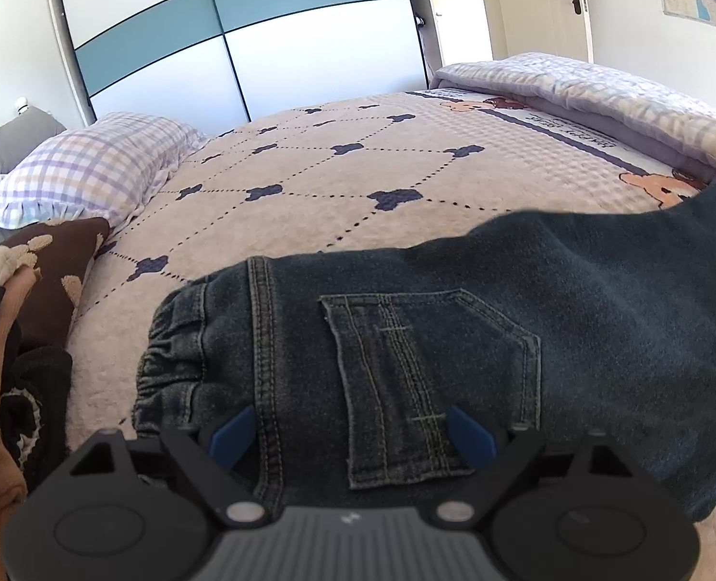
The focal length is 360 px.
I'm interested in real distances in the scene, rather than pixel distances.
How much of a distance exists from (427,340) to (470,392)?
1.47 inches

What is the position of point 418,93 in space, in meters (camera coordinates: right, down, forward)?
(0.201, -0.655, 1.048)

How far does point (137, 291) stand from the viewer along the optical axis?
1.138ft

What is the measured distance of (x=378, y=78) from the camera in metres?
1.477

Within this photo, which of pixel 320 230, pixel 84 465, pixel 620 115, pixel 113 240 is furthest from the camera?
pixel 113 240

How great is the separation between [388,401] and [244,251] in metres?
0.260

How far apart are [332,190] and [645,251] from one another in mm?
369

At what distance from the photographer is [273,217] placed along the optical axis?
415 mm

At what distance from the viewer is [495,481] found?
65 millimetres

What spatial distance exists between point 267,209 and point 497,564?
44.9 centimetres

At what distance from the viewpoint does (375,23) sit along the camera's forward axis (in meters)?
1.318

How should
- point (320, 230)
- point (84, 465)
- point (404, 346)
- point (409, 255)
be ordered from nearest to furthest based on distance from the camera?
1. point (84, 465)
2. point (404, 346)
3. point (409, 255)
4. point (320, 230)

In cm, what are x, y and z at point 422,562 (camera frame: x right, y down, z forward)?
(1.0, 4.2, 4.4)

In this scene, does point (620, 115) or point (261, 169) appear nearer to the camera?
point (620, 115)

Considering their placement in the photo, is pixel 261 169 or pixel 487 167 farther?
pixel 261 169

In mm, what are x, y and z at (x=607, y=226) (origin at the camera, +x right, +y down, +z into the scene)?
(204, -58, 239)

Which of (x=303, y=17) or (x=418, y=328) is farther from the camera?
(x=303, y=17)

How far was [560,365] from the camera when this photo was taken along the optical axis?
0.163 m

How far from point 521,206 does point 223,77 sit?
1.539 metres

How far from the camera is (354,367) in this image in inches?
6.48

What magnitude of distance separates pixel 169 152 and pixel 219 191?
43.6 centimetres

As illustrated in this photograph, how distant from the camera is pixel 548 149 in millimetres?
463

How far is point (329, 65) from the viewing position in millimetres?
1401
